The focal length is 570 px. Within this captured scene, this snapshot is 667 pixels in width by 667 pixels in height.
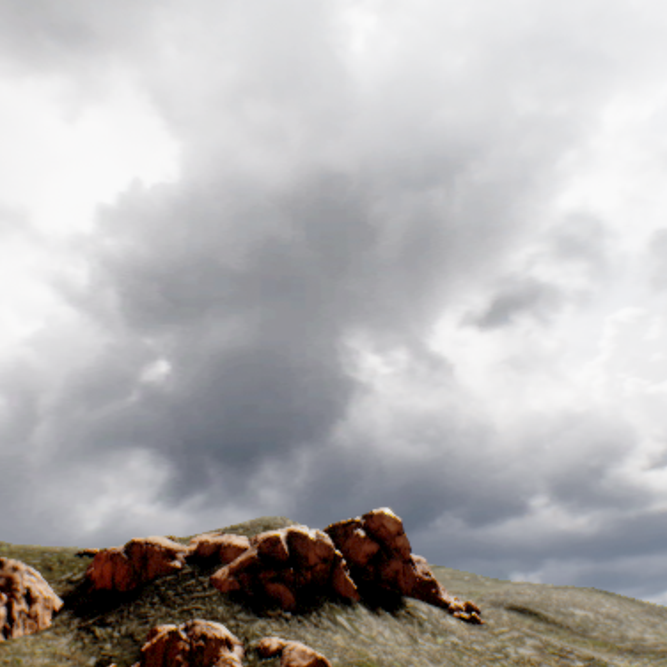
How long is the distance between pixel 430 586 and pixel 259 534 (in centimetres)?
1820

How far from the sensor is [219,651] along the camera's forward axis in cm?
3861

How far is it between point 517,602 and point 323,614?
4286 centimetres

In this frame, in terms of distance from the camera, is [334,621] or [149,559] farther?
[149,559]

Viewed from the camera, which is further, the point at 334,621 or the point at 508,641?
the point at 508,641

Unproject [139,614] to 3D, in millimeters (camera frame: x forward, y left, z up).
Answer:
(44872, 14752, -20757)

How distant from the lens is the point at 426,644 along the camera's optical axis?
4743 centimetres

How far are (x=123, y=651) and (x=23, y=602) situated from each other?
8.90m

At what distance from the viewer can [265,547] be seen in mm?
48535

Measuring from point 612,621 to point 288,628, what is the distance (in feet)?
162

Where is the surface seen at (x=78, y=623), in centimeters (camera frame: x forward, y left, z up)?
(4454, 1917, -2132)

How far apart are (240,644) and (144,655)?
6165 mm

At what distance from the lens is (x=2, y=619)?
135ft

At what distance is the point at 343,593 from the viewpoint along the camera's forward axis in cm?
4820

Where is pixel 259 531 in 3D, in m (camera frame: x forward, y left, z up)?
(53.62, 6.89, -17.53)

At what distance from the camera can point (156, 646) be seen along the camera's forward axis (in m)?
39.2

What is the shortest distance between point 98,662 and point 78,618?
701 centimetres

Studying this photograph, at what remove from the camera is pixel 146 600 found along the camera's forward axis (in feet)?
152

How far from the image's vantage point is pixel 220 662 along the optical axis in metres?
37.9

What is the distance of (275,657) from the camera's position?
38.4 m
